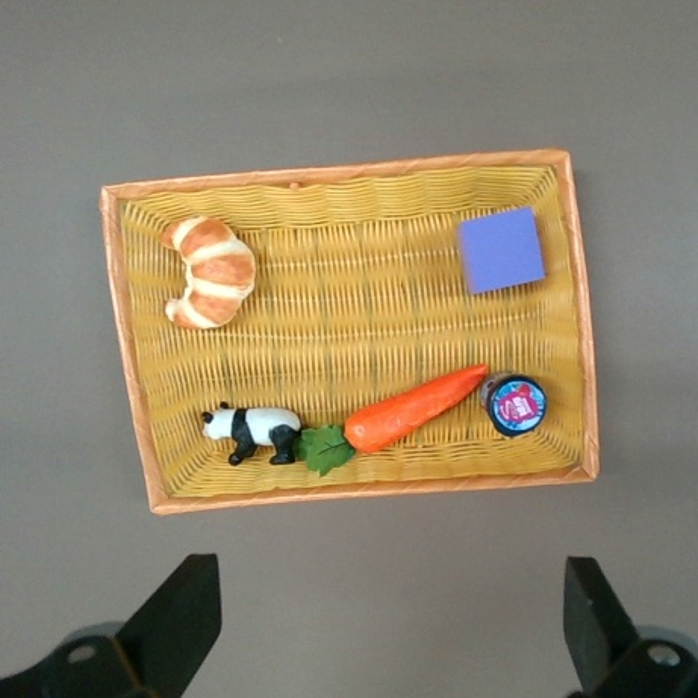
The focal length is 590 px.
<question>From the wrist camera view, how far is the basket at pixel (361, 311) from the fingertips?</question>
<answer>41.0 centimeters.</answer>
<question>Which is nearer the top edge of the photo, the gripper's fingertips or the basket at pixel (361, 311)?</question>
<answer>The basket at pixel (361, 311).</answer>
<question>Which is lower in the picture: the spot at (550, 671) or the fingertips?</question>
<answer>The spot at (550, 671).</answer>
